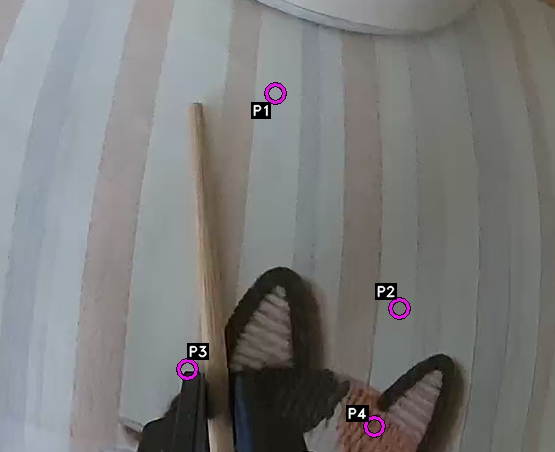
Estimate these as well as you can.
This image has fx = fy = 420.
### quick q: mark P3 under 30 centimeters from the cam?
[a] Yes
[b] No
a

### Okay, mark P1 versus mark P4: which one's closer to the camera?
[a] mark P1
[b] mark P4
b

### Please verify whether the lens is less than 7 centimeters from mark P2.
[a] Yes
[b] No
b

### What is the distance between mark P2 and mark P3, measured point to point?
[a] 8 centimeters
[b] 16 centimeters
a

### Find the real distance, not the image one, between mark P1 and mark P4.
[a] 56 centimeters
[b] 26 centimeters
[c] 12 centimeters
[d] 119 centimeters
c

